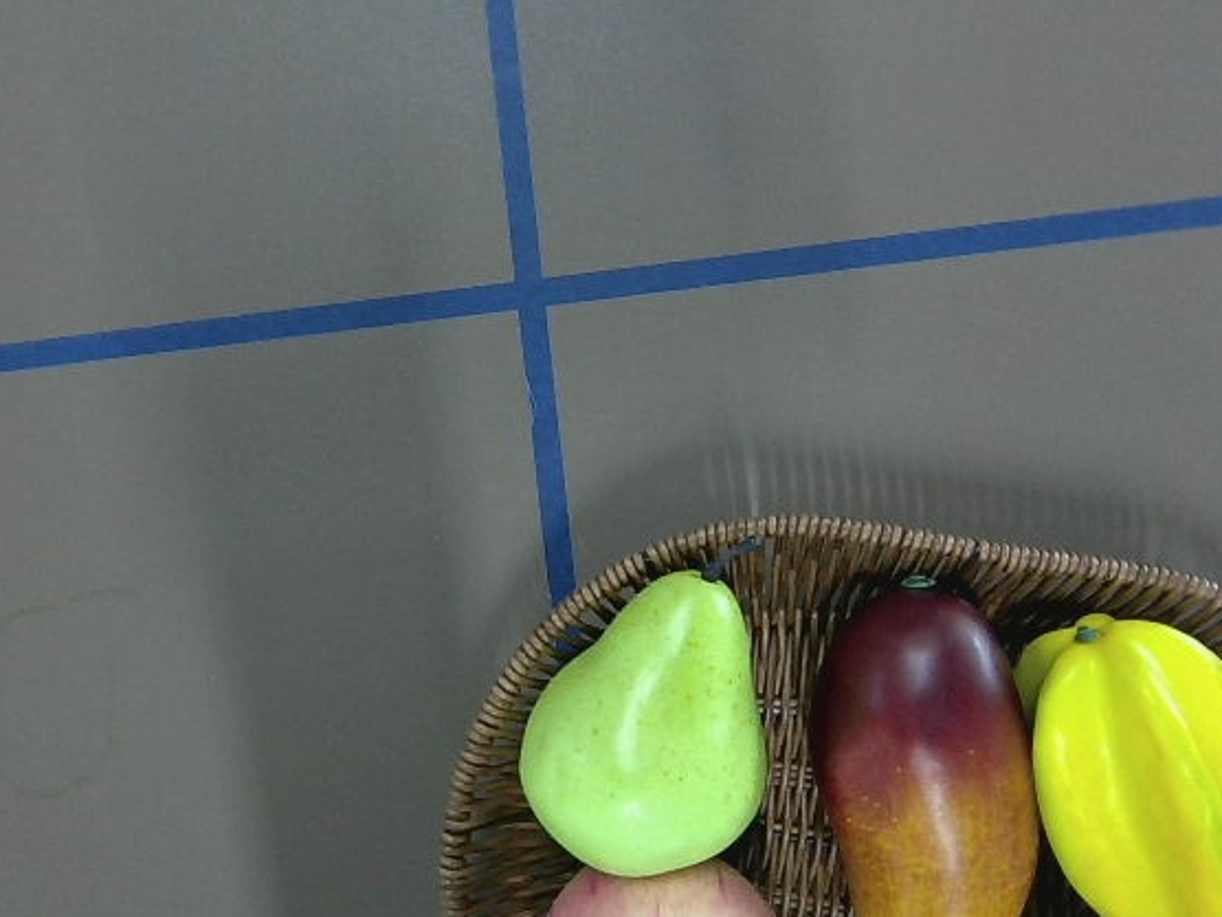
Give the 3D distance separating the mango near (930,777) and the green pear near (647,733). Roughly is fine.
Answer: 3 in.
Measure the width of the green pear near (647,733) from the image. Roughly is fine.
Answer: 3 in.
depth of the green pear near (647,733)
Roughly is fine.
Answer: 11 in.
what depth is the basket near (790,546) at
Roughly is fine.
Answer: 13 in.
